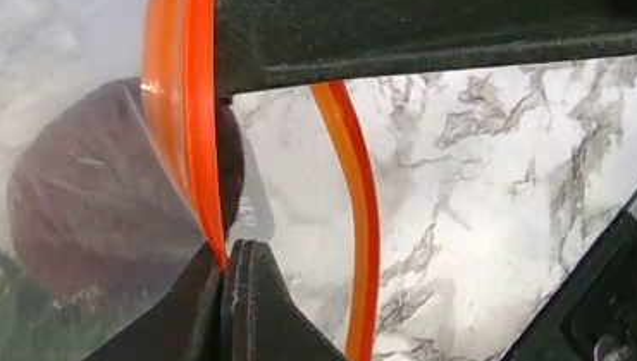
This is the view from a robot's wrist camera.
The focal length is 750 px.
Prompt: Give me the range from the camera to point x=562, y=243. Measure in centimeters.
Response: about 48.3 cm

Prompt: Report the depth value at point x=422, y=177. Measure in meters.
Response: about 0.455 m

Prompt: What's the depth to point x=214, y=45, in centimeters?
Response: about 13.2 cm

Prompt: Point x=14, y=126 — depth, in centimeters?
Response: about 34.9 cm

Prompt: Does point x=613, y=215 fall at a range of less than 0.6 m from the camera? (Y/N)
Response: Y

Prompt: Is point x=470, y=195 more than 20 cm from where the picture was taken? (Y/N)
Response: Y

